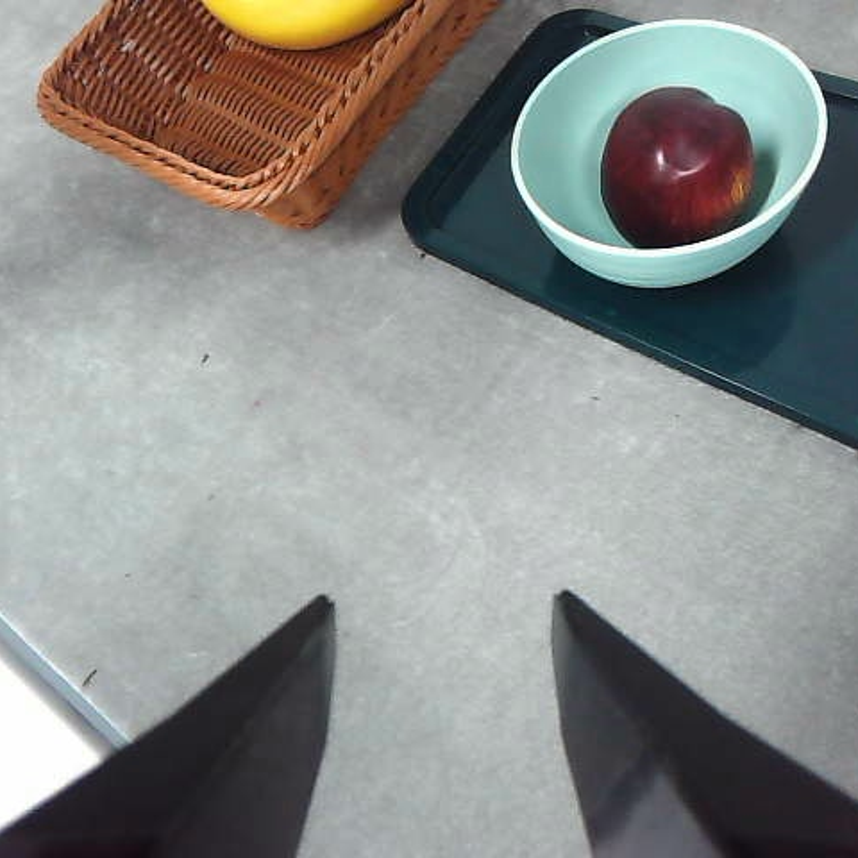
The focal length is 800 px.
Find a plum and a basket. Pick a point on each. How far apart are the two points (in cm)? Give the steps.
Plum: pixel (678, 163), depth ~ 31.3 cm
Basket: pixel (211, 106), depth ~ 47.3 cm
Offset across the image ~ 24.1 cm
Depth offset = 47.3 - 31.3 = 16.0 cm
Distance = sqrt(offset across the image**2 + depth offset**2) = sqrt(24.1**2 + 16.0**2) = 28.9 cm
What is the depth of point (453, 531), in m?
0.34
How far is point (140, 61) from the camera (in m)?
0.46
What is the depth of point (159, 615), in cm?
35.3
